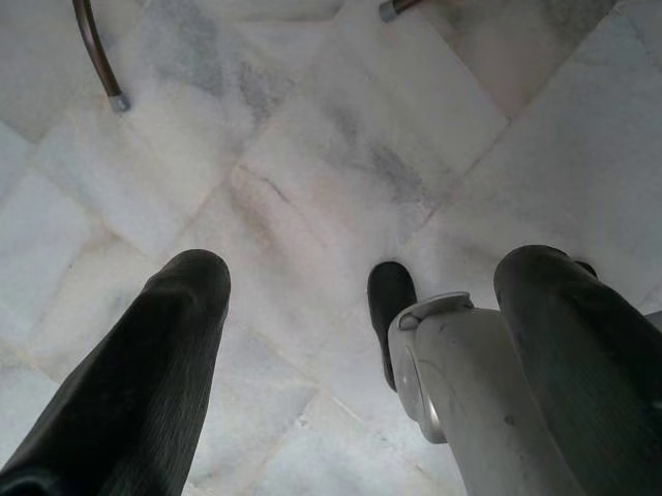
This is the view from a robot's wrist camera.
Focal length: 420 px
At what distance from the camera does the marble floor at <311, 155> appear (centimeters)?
61.4
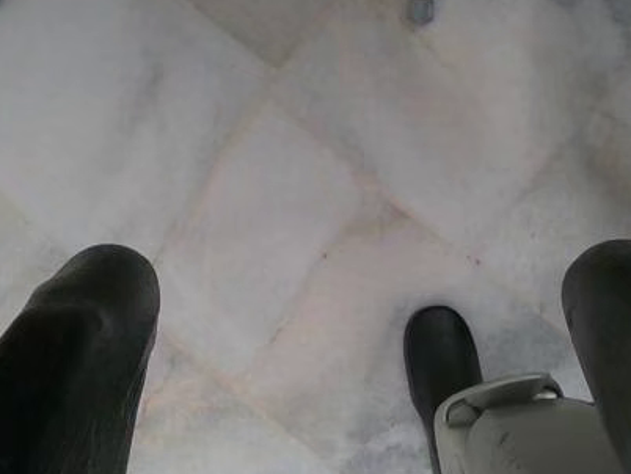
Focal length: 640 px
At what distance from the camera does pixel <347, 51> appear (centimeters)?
63.8
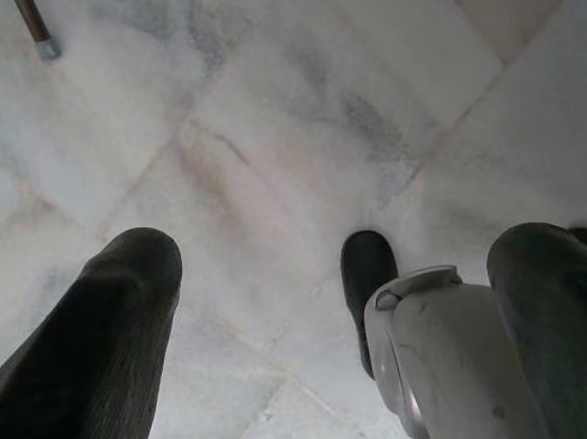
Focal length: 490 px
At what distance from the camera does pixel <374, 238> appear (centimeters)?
59.7
